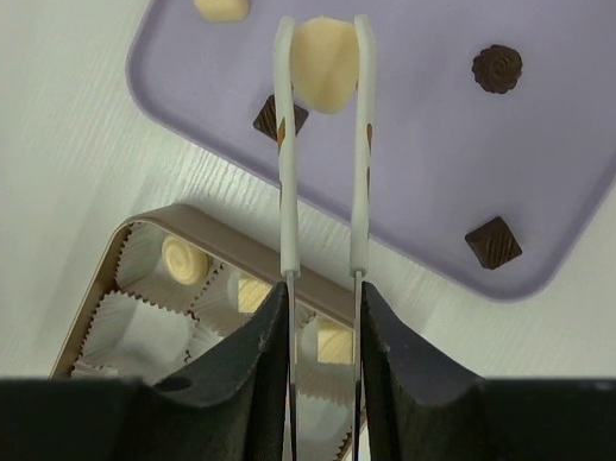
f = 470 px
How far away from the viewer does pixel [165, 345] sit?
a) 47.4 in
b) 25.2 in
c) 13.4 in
c)
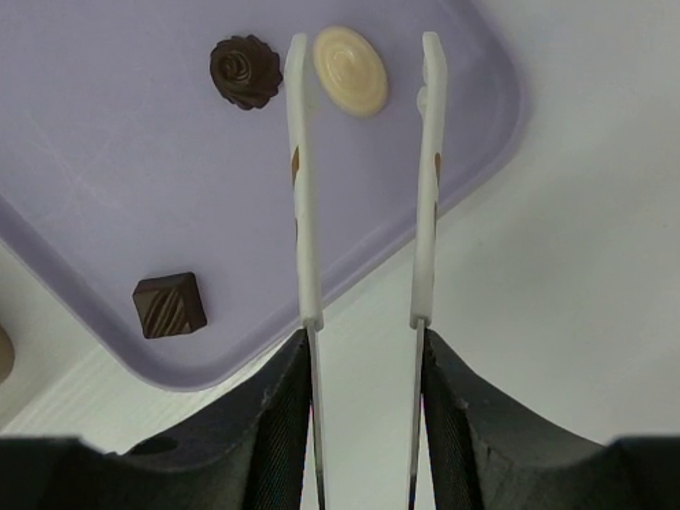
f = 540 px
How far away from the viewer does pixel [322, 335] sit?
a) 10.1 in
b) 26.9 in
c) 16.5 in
a)
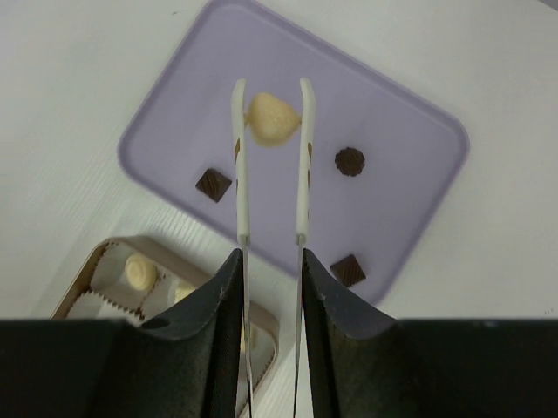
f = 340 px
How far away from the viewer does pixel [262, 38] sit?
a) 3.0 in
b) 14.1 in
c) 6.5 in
b)
